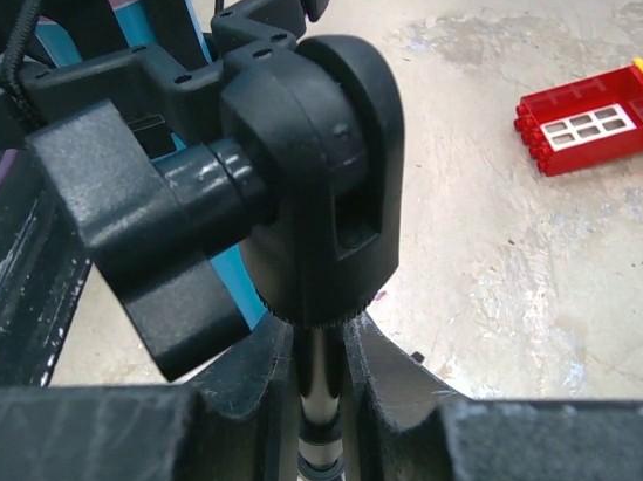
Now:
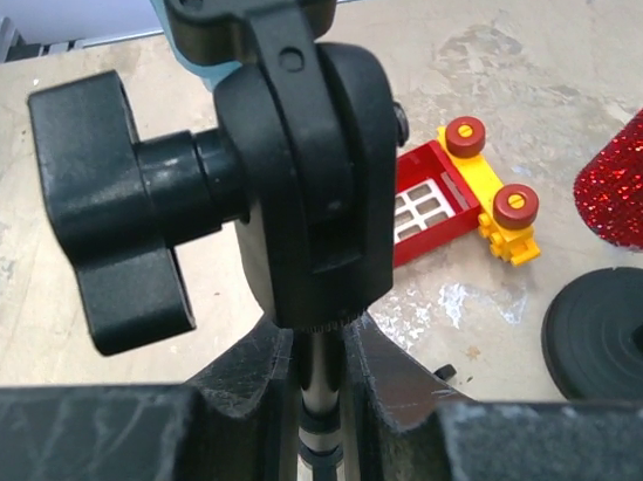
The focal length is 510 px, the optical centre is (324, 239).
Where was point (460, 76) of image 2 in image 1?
[639, 33]
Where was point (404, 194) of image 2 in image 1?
[590, 114]
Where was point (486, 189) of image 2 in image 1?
out of view
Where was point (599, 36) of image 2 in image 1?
out of view
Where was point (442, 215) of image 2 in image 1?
[627, 133]
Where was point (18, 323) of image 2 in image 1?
hidden
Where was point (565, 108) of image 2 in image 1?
out of view
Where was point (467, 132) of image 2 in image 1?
out of view
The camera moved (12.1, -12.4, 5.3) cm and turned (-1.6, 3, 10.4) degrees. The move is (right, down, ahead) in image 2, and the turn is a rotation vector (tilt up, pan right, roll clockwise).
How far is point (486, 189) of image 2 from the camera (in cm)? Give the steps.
Match in image 1: out of view, so can't triangulate
Estimated depth: about 33.7 cm
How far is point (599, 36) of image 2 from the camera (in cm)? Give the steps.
Match in image 1: out of view, so can't triangulate
Estimated depth: about 46.2 cm
